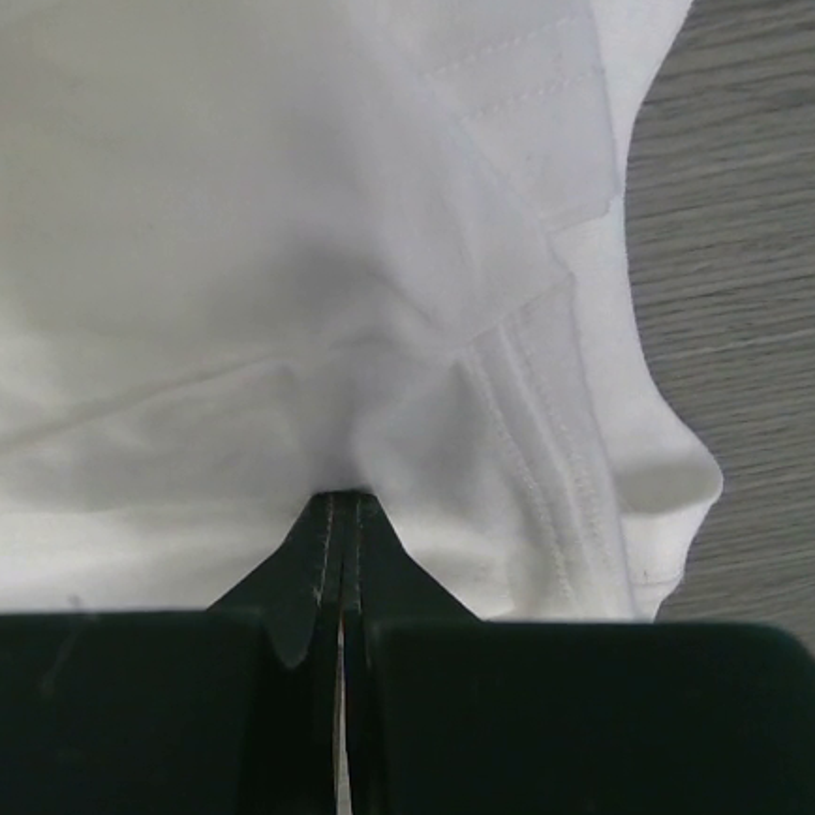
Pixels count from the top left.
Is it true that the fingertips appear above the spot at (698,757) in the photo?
Yes.
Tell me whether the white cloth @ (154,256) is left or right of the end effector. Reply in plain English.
The white cloth @ (154,256) lies to the gripper's left.
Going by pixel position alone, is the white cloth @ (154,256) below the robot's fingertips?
No.
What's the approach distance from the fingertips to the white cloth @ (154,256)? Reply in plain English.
The gripper's remaining advance to be level with the white cloth @ (154,256) is 6mm.
